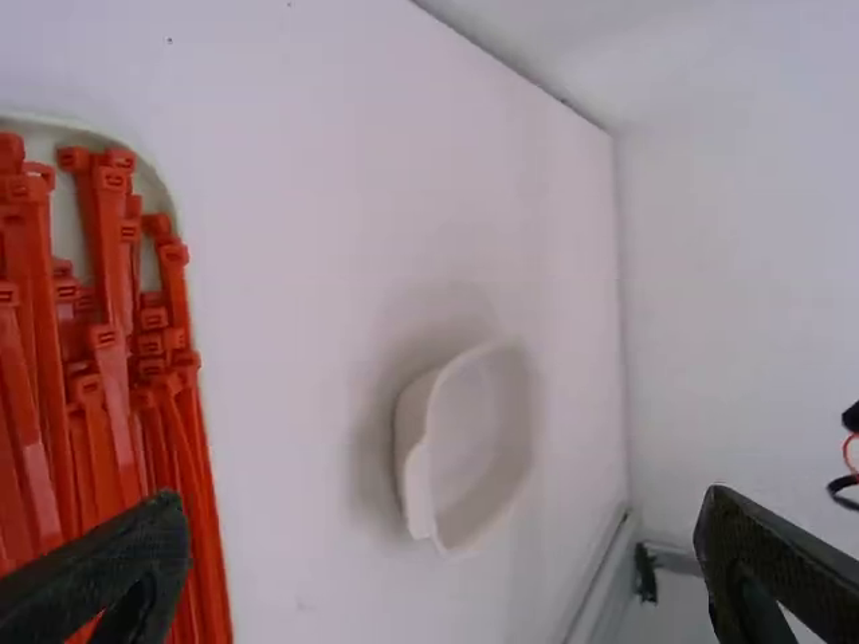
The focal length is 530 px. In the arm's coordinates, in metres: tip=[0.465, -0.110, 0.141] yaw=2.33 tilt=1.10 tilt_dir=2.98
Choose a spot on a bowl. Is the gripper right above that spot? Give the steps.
Bowl: pixel (463, 443)
Going straight down, the gripper lands at: (66, 457)
Offset right in the image ~ 0.311 m
Offset up in the image ~ -0.025 m, ignoring height (the point only appears above the landing spot because of the viewpoint)
Image right, in the arm's axes = (cos(yaw), sin(yaw)) = (cos(2.33), sin(2.33)) = (-0.688, 0.725)
Image up, in the arm's axes = (-sin(yaw), cos(yaw)) = (-0.725, -0.688)
Move = offset right * image right + offset up * image up = 0.311 * (-0.688, 0.725) + (-0.025) * (-0.725, -0.688) = (-0.196, 0.243) m
New position = tip + move = (0.465, -0.110) + (-0.196, 0.243) = (0.269, 0.133) m
Length of the move = sqrt((-0.196)**2 + 0.243**2) = 0.312 m
Lined up (within 0.02 m)? 0.312 >= 0.02, so no
